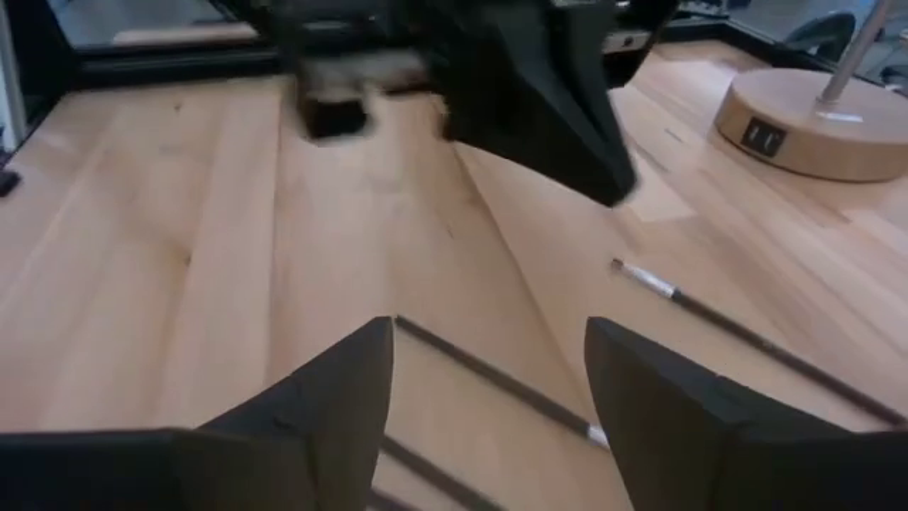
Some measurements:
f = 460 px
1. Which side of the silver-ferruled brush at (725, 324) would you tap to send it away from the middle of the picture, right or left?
Left.
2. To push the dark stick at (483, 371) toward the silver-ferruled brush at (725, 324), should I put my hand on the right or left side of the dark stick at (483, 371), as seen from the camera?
Left.
